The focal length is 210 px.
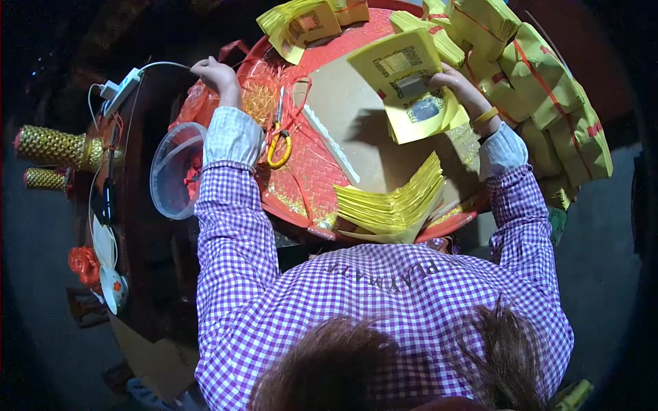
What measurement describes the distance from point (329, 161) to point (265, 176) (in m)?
0.147

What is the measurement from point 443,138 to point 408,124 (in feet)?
0.496

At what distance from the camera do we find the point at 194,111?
1.377ft

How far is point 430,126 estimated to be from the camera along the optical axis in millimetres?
291

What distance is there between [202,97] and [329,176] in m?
0.384

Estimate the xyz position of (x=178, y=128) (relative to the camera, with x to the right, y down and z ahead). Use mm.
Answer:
(-356, -185, 399)

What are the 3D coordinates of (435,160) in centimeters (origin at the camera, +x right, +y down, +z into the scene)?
(16.6, -6.6, 28.2)

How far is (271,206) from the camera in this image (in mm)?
421

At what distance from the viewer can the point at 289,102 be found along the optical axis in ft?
1.562

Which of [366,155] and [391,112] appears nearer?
[391,112]

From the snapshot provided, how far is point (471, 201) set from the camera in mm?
377

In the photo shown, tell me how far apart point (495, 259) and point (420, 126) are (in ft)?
0.861

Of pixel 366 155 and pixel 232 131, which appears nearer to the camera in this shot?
pixel 232 131

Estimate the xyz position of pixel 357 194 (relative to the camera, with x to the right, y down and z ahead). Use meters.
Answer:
(0.048, -0.015, 0.302)

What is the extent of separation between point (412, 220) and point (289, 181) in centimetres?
28.6

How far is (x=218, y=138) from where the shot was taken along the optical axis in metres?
0.303

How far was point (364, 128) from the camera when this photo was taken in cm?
42.9

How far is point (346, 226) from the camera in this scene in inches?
16.99

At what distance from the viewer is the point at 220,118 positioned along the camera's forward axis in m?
0.306

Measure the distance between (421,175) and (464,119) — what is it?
0.402 ft
